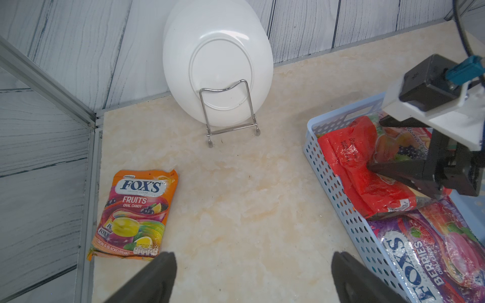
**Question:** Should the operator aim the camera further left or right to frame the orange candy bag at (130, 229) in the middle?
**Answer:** Left.

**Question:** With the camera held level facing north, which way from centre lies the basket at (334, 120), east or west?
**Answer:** East.

